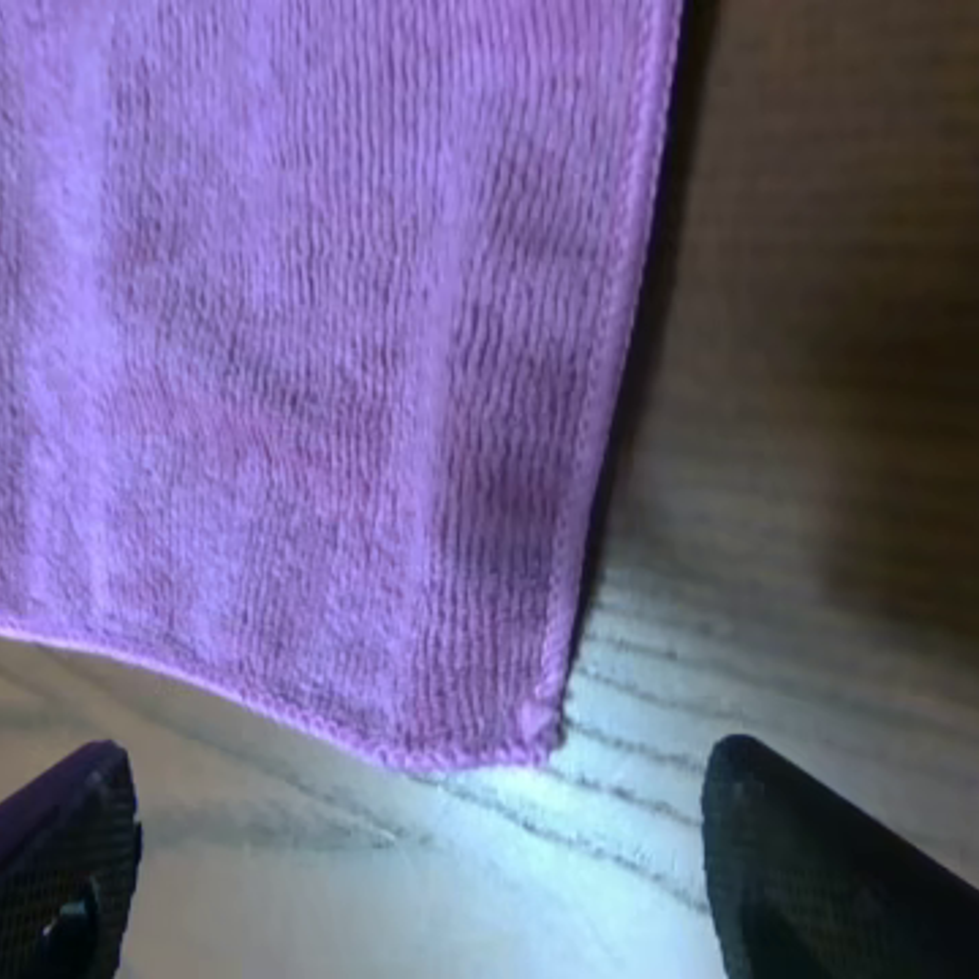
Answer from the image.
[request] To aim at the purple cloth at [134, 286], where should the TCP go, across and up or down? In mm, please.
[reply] left by 53 mm and up by 36 mm
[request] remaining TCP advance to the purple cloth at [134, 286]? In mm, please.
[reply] ~98 mm
